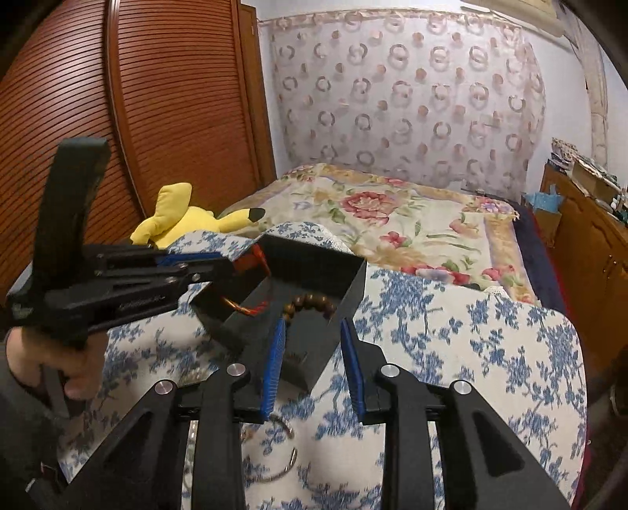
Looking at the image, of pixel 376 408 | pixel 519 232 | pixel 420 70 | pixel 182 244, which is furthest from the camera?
pixel 420 70

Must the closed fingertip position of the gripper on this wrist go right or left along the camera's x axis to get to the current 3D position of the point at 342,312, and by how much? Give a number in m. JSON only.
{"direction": "right", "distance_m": 0.025}

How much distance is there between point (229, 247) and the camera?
380 millimetres

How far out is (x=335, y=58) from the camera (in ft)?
4.71

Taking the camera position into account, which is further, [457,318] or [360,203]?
[360,203]

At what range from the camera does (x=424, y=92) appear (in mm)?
1354

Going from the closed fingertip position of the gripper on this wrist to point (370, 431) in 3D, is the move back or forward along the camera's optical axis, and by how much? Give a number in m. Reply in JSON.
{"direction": "forward", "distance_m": 0.027}

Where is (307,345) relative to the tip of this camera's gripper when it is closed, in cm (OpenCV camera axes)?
(-0.6, 4.3, 9.9)

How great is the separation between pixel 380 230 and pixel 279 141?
172.4 centimetres

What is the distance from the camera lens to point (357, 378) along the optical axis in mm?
78

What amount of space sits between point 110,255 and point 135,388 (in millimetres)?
161

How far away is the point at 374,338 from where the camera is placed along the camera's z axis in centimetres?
22.6

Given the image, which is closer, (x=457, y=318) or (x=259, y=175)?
(x=457, y=318)

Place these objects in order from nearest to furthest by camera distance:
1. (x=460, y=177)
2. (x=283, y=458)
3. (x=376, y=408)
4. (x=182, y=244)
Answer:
(x=376, y=408) < (x=283, y=458) < (x=182, y=244) < (x=460, y=177)

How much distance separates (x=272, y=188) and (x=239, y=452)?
4.206 feet

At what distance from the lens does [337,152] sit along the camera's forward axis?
1.99 metres

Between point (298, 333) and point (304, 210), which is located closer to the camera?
point (298, 333)

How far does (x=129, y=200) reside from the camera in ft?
2.29

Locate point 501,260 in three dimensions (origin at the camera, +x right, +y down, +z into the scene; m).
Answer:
(0.681, -0.014, 0.681)

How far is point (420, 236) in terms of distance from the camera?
33.36 inches

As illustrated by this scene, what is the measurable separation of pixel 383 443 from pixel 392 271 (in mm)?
204

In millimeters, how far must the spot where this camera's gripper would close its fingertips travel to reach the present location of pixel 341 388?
98

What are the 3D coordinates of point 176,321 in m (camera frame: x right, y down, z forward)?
(-0.173, 0.072, 0.266)

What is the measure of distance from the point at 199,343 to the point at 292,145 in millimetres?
2262

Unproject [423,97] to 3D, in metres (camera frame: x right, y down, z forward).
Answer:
(0.849, -1.282, 1.386)

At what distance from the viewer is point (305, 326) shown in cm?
24.6

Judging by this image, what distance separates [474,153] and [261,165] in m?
1.62
